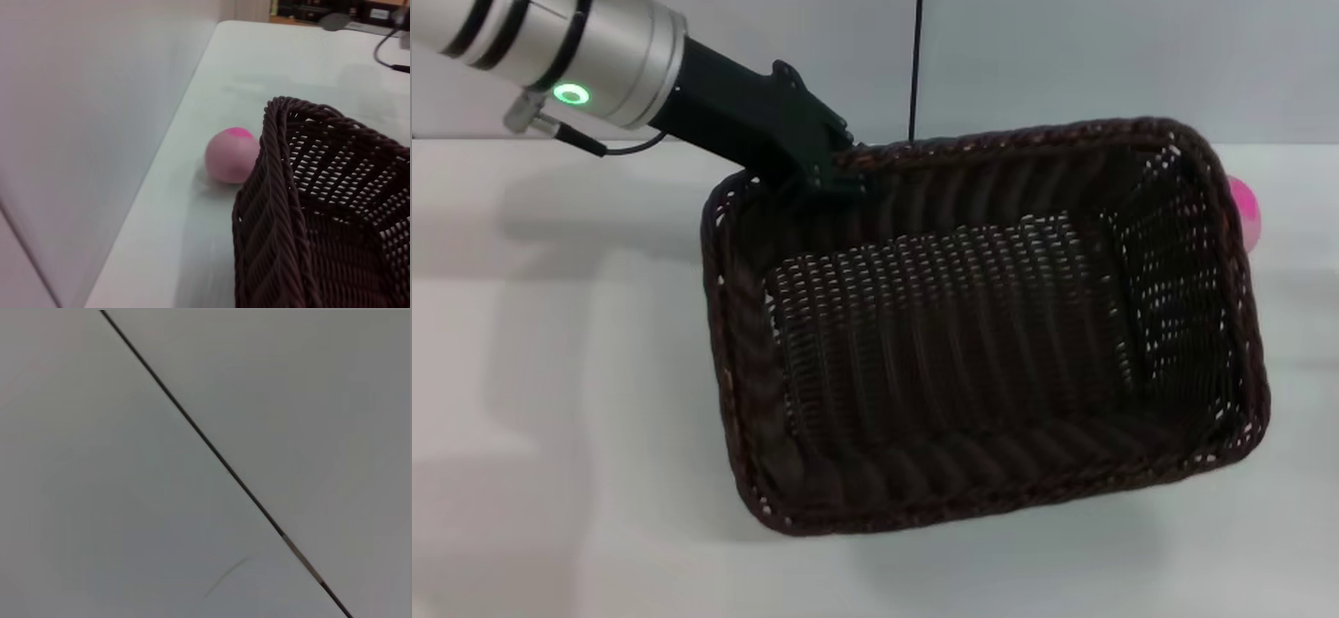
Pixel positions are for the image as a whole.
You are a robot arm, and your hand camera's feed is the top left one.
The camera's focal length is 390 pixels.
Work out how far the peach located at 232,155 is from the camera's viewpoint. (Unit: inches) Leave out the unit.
16.0
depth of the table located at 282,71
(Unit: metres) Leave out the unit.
0.620
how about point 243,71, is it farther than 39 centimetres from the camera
Yes.
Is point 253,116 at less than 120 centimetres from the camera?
Yes.
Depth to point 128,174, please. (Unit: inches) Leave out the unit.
16.2
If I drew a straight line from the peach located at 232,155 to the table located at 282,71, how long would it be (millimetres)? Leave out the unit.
269
